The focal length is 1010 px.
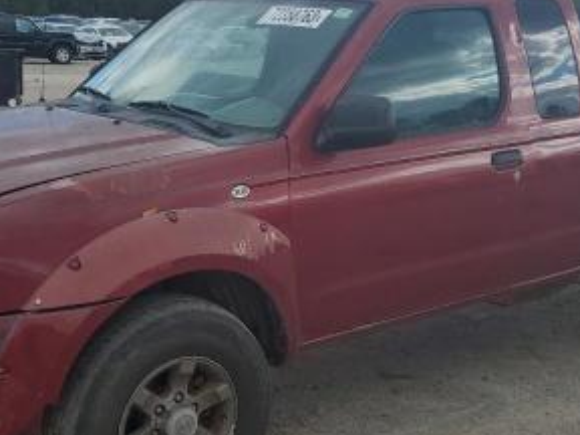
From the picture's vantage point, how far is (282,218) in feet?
11.6

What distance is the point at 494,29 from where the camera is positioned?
4.35 meters

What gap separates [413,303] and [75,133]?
1.48 m

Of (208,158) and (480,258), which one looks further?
(480,258)

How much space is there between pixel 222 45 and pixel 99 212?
4.43 ft

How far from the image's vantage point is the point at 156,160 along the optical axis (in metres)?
3.34

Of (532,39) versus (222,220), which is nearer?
(222,220)

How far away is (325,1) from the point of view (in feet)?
13.4

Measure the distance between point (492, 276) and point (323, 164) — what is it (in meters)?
1.11

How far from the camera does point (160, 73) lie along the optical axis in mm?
4322

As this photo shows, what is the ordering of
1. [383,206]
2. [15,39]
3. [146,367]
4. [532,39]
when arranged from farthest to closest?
[15,39]
[532,39]
[383,206]
[146,367]

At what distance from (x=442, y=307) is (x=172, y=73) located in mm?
1491

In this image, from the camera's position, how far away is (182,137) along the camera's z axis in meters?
3.57

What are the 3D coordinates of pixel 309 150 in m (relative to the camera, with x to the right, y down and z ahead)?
(0.07, -0.24, 3.60)

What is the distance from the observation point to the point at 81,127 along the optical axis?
149 inches

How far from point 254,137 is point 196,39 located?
992 mm

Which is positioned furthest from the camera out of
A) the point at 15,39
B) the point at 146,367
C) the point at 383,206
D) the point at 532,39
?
the point at 15,39

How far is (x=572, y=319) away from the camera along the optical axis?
19.0ft

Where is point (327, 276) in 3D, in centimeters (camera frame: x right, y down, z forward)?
(14, 22, 371)

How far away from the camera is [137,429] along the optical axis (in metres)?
3.22

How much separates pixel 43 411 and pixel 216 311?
636mm

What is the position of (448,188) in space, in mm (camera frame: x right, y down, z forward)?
(626, -115, 4012)

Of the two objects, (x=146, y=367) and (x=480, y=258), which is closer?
(x=146, y=367)
